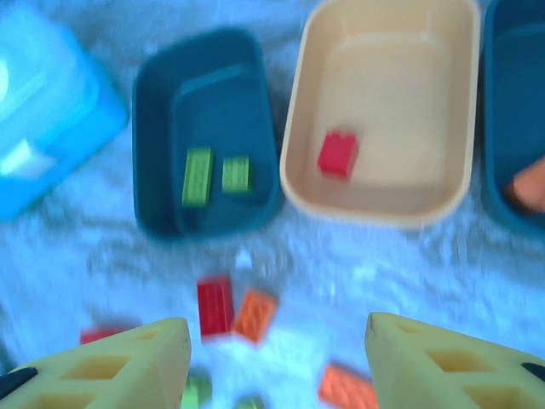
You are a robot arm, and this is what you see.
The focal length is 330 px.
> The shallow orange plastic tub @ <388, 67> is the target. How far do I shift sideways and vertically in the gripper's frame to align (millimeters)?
131 mm right, 53 mm up
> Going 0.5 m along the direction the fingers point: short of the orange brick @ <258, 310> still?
no
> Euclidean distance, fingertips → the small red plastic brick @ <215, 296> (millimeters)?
approximately 275 mm
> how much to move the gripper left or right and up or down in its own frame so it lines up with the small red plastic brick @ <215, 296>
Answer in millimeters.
63 mm left, 167 mm down
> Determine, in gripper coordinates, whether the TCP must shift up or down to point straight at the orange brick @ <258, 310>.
down
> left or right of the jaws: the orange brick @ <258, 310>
left
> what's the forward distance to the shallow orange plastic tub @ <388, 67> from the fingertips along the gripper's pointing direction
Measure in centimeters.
approximately 33.6 cm
